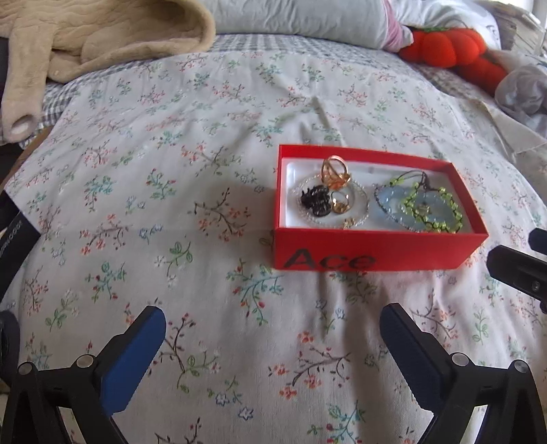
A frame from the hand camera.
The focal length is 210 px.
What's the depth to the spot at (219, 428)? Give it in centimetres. around 12.3cm
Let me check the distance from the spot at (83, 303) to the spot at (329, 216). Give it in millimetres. around 221mm
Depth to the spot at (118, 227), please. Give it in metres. around 0.210m
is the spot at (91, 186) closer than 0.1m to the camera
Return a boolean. false
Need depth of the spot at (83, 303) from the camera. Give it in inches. around 6.4in
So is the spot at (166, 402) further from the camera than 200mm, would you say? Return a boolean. false
